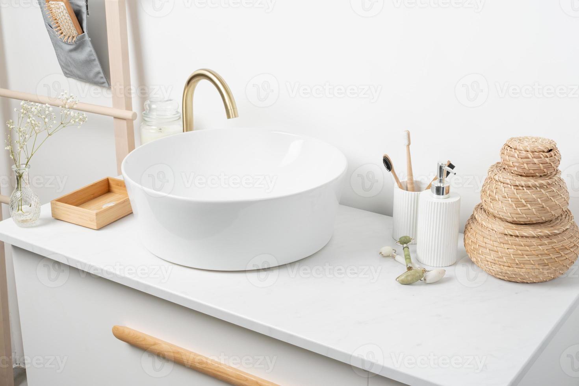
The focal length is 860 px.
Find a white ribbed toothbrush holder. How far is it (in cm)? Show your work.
Position in the image: (406, 211)
Endpoints: (403, 235), (414, 180)
Span in pixels = √((414 - 403)² + (235 - 180)²) = 56 px
Real span ≈ 10.6 cm
Distance = focal length × real span / span in pixels = 860 × 10.6 / 56 = 162.8 cm
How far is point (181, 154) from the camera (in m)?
1.82
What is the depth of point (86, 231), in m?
1.69
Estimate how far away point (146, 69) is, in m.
2.08
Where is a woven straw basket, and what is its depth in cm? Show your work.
Position in the image: (523, 196)
Endpoints: (480, 192), (568, 202)
Span in pixels = √((568 - 480)² + (202 - 192)²) = 89 px
Real span ≈ 14.9 cm
Distance = focal length × real span / span in pixels = 860 × 14.9 / 89 = 144.0 cm
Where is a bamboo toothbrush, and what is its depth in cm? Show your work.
Position in the image: (409, 162)
Endpoints: (406, 130), (410, 191)
Span in pixels = √((410 - 406)² + (191 - 130)²) = 61 px
Real span ≈ 11.5 cm
Distance = focal length × real span / span in pixels = 860 × 11.5 / 61 = 162.1 cm
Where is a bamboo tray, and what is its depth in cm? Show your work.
Position in the image: (93, 204)
Endpoints: (52, 213), (128, 197)
Span in pixels = √((128 - 52)² + (213 - 197)²) = 78 px
Real span ≈ 15.9 cm
Distance = focal length × real span / span in pixels = 860 × 15.9 / 78 = 175.3 cm
